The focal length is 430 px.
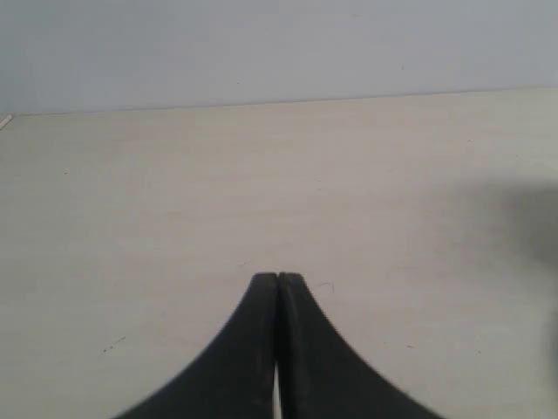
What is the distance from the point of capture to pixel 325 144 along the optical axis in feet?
1.799

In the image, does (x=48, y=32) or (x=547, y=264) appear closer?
(x=547, y=264)

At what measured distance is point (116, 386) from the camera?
0.290m

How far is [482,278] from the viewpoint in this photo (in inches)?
13.99

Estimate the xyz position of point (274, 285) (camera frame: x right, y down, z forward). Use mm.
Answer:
(-1, 24, 106)

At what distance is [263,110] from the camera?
2.098ft

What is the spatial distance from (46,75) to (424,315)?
577 millimetres

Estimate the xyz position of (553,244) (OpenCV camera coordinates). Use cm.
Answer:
(24.4, 4.8, 38.4)

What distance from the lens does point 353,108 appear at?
63.3 centimetres

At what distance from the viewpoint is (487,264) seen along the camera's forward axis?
0.367 metres

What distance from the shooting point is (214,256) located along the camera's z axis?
1.272 ft

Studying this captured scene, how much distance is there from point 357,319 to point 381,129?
317 millimetres

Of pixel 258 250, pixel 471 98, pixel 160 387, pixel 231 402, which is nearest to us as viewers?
pixel 231 402

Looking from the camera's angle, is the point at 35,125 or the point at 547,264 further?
the point at 35,125

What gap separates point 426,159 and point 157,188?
0.314 metres

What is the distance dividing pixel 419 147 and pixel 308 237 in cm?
22.0

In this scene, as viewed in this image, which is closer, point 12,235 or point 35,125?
point 12,235

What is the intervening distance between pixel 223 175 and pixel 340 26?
27.0 centimetres

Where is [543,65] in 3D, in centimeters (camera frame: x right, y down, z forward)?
(39.5, -18.4, 64.4)

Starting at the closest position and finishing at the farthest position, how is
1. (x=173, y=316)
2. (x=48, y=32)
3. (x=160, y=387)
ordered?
1. (x=160, y=387)
2. (x=173, y=316)
3. (x=48, y=32)

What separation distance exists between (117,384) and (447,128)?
481 mm

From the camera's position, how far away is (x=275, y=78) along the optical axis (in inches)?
24.86

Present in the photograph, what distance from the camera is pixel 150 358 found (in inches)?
12.04
